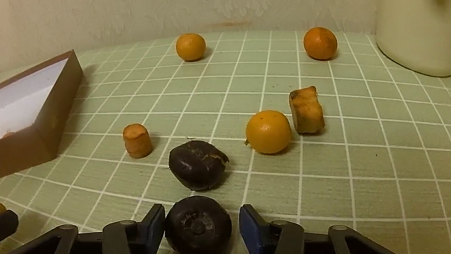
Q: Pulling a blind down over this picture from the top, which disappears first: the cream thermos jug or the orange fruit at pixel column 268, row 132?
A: the cream thermos jug
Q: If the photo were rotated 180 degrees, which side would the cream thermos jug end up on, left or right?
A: left
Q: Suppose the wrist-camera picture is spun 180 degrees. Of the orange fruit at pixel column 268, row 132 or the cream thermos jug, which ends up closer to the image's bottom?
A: the cream thermos jug
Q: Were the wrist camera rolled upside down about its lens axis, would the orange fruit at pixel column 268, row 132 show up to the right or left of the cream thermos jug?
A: right
